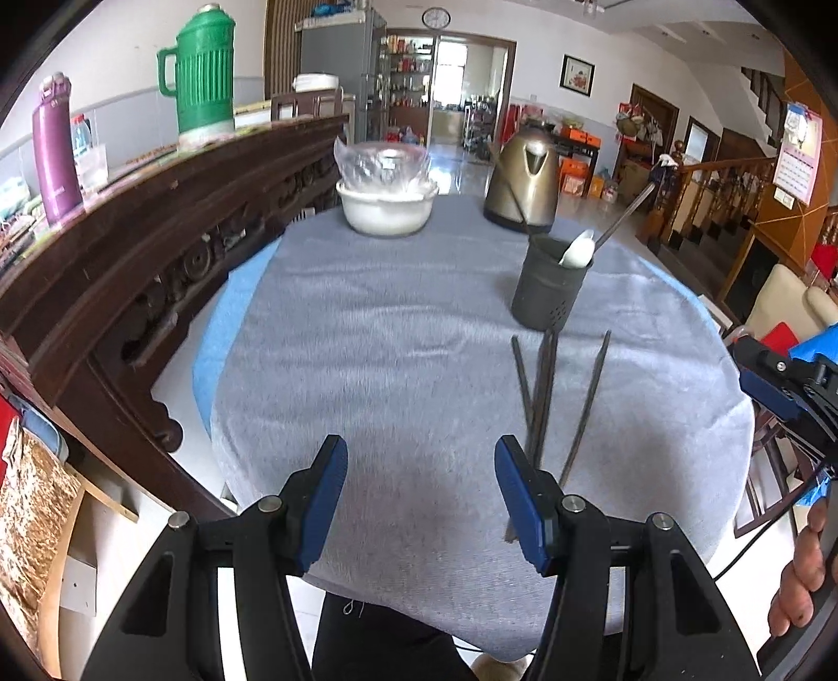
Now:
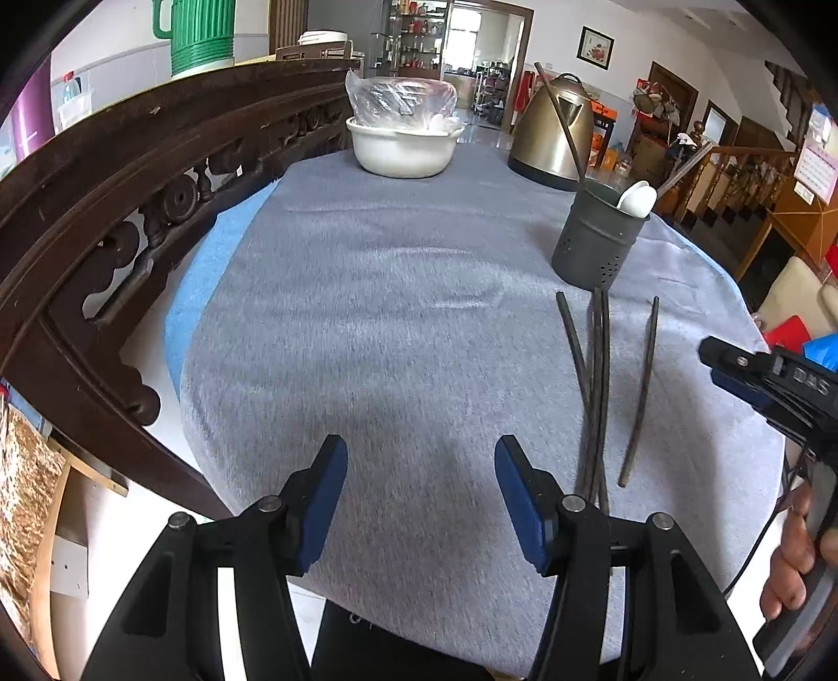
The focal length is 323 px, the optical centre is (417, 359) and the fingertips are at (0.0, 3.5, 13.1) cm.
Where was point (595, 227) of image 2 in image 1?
[543, 279]
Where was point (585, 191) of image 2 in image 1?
[533, 249]
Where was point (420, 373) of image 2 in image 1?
[394, 408]
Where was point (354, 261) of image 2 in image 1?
[345, 319]
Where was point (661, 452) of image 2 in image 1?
[601, 465]
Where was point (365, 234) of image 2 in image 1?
[354, 295]
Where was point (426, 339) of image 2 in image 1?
[400, 382]
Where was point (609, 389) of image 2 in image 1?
[550, 416]
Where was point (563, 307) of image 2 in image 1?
[516, 349]
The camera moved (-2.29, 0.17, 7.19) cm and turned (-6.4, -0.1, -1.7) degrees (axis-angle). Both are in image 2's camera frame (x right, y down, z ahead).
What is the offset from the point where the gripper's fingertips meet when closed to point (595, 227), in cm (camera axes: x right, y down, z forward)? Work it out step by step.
In image 1: (543, 279)
Lens distortion: too large to triangulate
Estimated depth ≈ 24.7 cm
Right of the camera ≈ 16.5 cm
Down from the camera ≈ -12.2 cm
Offset = (right, down, depth) - fingertips = (16.5, -12.2, 24.7) - (0.0, 3.5, 13.1) = (16.5, -15.7, 11.6) cm
Between the fingers? no
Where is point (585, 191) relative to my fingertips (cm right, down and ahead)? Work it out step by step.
In image 1: (533, 249)
Lens distortion: too large to triangulate
Estimated depth ≈ 23.8 cm
Right of the camera ≈ 15.4 cm
Down from the camera ≈ -15.4 cm
Offset = (right, down, depth) - fingertips = (15.4, -15.4, 23.8) - (0.0, 3.5, 13.1) = (15.4, -18.9, 10.7) cm
Between the fingers? no
